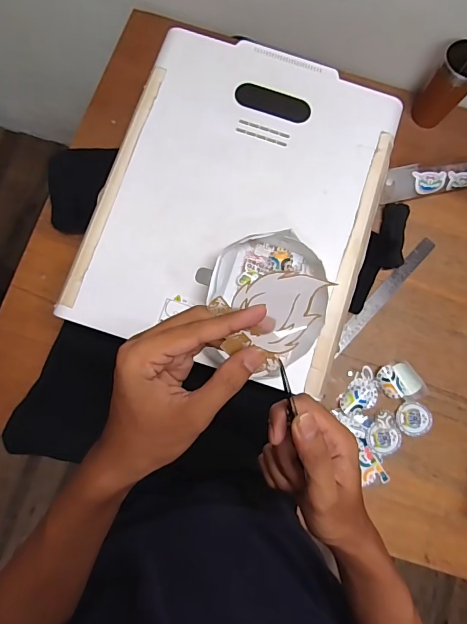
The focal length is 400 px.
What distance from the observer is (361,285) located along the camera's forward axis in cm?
77.0

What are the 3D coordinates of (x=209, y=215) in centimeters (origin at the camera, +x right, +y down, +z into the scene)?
(-3.5, -14.5, 59.5)

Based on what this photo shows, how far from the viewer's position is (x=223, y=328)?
0.259 m

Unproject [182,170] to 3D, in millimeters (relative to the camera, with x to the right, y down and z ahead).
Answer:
(-77, -216, 609)

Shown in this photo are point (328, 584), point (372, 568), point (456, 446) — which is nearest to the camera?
point (372, 568)

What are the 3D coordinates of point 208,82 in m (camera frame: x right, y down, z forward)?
(-0.039, -0.362, 0.629)

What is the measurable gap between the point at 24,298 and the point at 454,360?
80.1cm

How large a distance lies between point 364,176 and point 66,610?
628mm

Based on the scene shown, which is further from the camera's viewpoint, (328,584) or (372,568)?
(328,584)

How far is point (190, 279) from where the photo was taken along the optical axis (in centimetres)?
57.8

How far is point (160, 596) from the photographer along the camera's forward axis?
328 millimetres

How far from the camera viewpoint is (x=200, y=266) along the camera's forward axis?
1.910 feet

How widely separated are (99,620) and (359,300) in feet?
2.063

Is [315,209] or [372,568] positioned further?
[315,209]

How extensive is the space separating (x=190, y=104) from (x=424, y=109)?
1.654 ft

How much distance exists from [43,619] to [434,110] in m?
0.971

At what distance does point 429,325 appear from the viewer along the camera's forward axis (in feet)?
2.468

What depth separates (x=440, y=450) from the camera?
0.721 metres

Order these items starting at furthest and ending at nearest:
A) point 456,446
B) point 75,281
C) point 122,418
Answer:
1. point 456,446
2. point 75,281
3. point 122,418

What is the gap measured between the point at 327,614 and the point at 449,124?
90.3cm

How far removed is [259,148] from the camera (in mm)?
620

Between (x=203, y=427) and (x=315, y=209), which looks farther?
(x=315, y=209)

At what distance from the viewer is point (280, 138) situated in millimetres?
623
